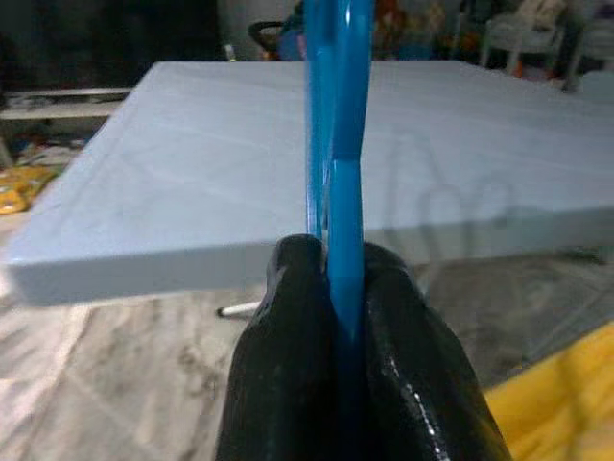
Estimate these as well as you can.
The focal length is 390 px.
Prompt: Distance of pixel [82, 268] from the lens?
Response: ~10.1 in

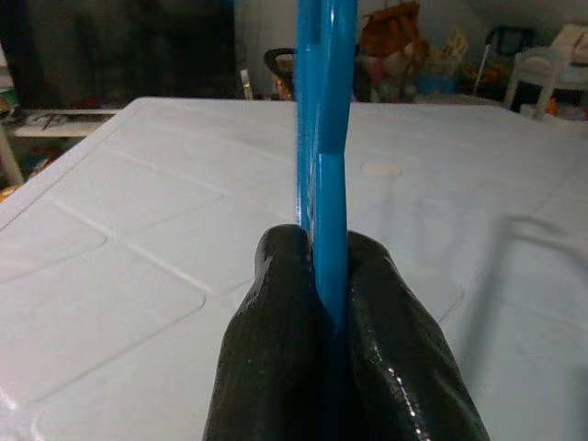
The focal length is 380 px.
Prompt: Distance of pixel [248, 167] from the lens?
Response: ~17.2 in

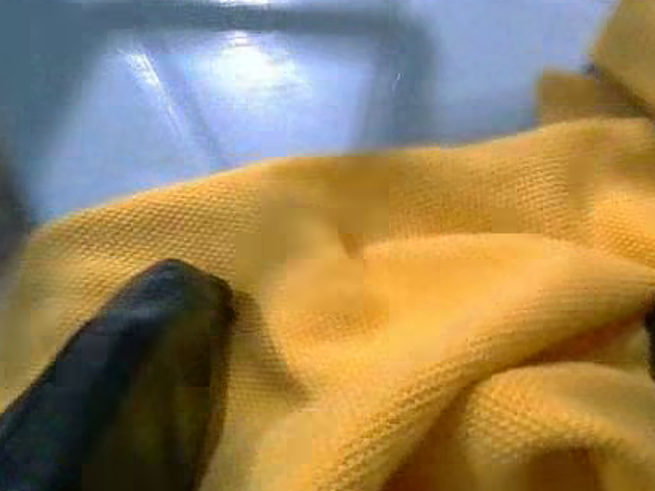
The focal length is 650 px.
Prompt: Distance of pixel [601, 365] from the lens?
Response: ~3.3 in

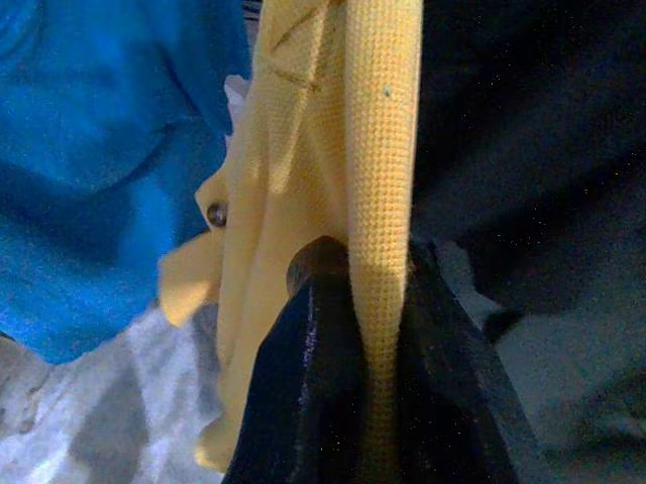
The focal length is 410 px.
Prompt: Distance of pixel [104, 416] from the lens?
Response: ~26.2 in

